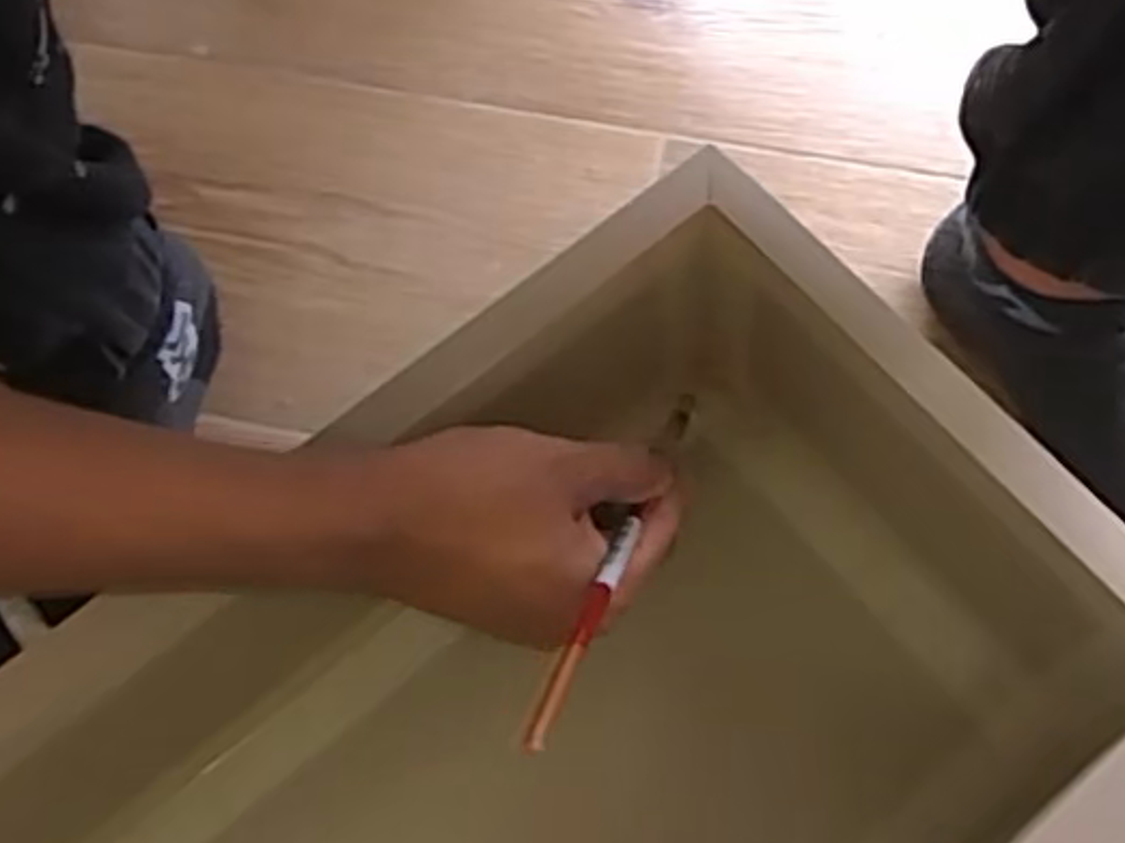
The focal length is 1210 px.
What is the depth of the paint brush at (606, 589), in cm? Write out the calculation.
Opposite edges: (681, 401), (529, 752)
True size across the view ≈ 13.9 cm
Size in the image = √((681 − 529)² + (752 − 401)²) = 382 px
Depth = focal length × true size ÷ size in the image = 1210 × 13.9 ÷ 382 = 44.0 cm
